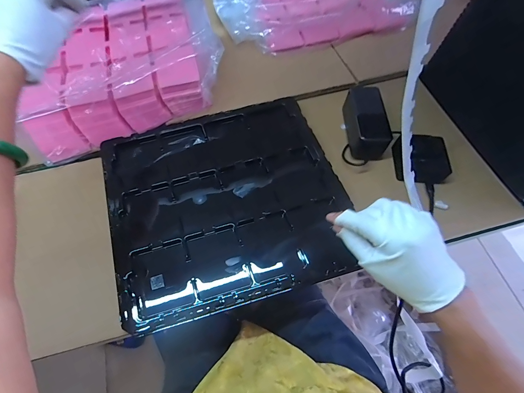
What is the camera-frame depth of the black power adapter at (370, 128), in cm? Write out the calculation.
Opposite edges: (359, 85), (375, 160)
Real size across the view ≈ 13.9 cm
Size in pixels = √((375 − 359)² + (160 − 85)²) = 77 px
Focal length ≈ 280 px
Distance = focal length × real size / size in pixels = 280 × 13.9 / 77 = 50.5 cm
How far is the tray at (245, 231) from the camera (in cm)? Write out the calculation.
Opposite edges: (112, 257), (348, 196)
Real size across the view ≈ 41.2 cm
Size in pixels = √((348 − 112)² + (257 − 196)²) = 244 px
Distance = focal length × real size / size in pixels = 280 × 41.2 / 244 = 47.3 cm
